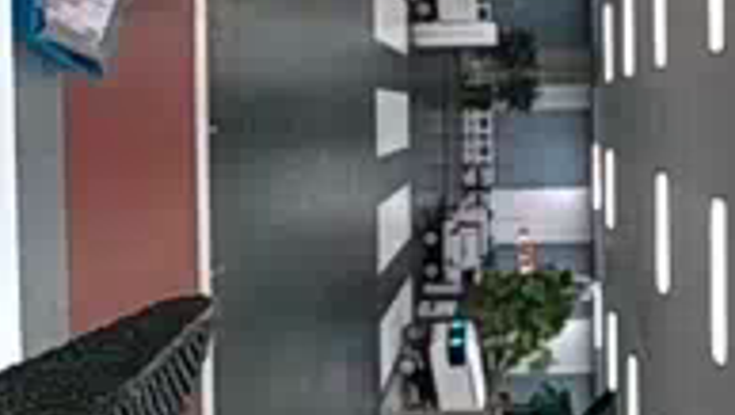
more remote of pixel <241, 138> and pixel <405, 173> = pixel <405, 173>
proximity winner pixel <363, 298> vs pixel <420, 314> = pixel <363, 298>
camera depth of pixel <222, 55> (meters) = 3.34
pixel <222, 55>–pixel <474, 17> distance (meters) = 6.28
pixel <226, 28> camera distance (meters) = 3.36
range to pixel <474, 17> (meters) = 9.17
